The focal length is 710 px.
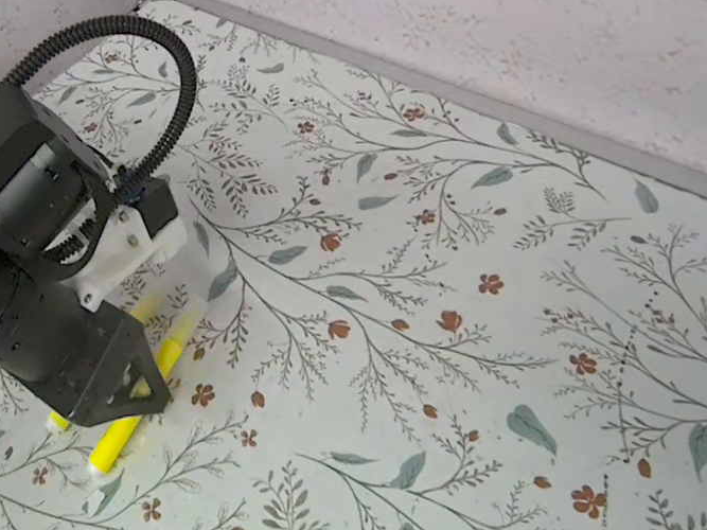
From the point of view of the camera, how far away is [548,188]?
1.910 ft

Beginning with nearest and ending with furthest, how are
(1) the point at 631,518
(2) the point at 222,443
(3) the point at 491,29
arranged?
(1) the point at 631,518 < (2) the point at 222,443 < (3) the point at 491,29

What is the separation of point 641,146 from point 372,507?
347mm

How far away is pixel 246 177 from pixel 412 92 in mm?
167

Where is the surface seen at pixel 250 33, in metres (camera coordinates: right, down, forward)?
(-0.110, -0.231, 0.735)

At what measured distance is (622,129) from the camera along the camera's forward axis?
24.49 inches

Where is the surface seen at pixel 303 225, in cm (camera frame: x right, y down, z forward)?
(-4.4, -3.1, 58.0)

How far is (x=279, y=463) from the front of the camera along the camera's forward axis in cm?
46.9

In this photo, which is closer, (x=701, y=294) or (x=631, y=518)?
(x=631, y=518)

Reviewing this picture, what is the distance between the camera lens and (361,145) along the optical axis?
0.625 meters

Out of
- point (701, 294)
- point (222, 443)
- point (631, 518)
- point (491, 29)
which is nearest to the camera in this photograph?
point (631, 518)

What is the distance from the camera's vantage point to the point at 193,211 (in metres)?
0.598

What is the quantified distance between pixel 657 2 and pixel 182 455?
434mm

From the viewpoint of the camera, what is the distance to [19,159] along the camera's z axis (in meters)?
0.310

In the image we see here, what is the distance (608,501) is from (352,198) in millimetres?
260

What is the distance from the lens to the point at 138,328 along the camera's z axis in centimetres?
40.7

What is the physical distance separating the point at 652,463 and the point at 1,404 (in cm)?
42.3

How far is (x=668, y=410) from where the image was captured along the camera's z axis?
480 millimetres

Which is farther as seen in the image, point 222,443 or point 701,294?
point 701,294

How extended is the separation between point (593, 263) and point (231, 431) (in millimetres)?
268

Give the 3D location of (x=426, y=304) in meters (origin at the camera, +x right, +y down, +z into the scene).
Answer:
(0.045, 0.024, 0.531)

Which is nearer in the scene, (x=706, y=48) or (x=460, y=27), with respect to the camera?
(x=706, y=48)

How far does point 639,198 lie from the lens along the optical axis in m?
0.571
